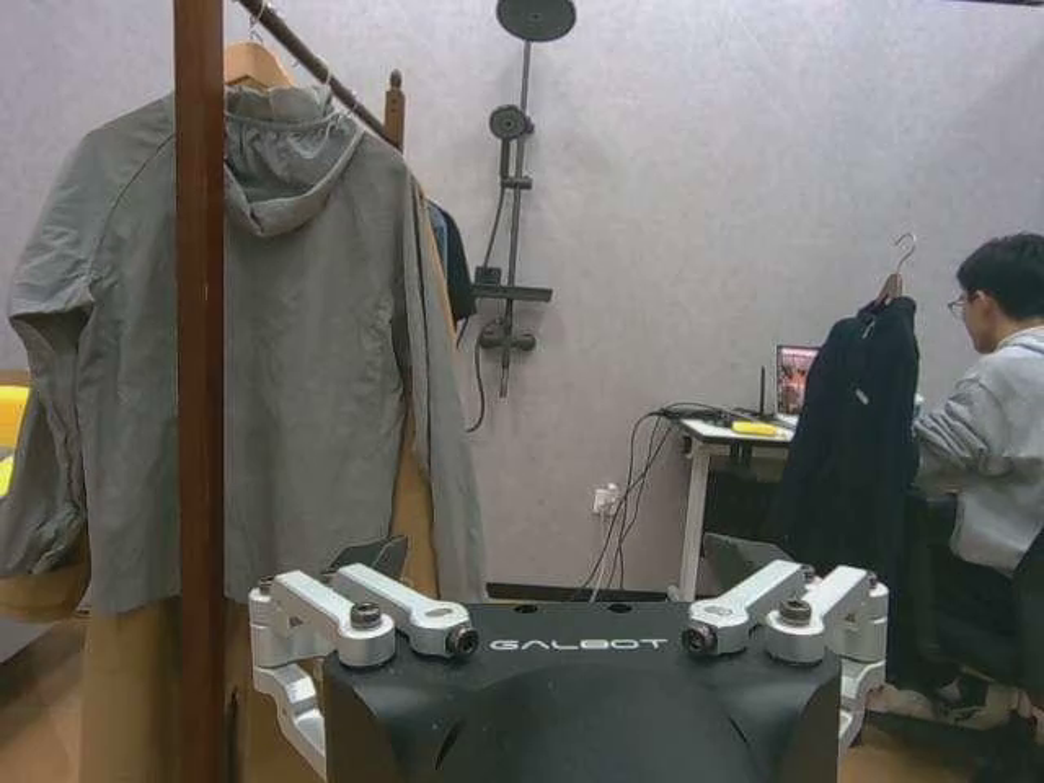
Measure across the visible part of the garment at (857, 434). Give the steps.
True span ≈ 22.7 cm
Opposite edges: (798, 424), (912, 444)
Apparent span = √((912 − 798)² + (444 − 424)²) = 116 px
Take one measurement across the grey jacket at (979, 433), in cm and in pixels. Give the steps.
True span ≈ 41.3 cm
Opposite edges: (979, 361), (979, 563)
Apparent span = 563 − 361 = 202 px
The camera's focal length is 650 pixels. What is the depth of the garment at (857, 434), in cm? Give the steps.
Depth = focal length × true span ÷ apparent span = 650 × 22.7 ÷ 116 = 127.2 cm
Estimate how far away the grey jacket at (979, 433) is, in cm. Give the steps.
Depth = focal length × true span ÷ apparent span = 650 × 41.3 ÷ 202 = 132.9 cm
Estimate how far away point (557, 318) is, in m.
2.232
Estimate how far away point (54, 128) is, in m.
2.166
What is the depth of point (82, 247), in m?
0.742
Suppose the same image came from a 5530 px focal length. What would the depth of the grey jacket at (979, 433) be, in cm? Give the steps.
Depth = focal length × true span ÷ apparent span = 5530 × 41.3 ÷ 202 = 1130.6 cm
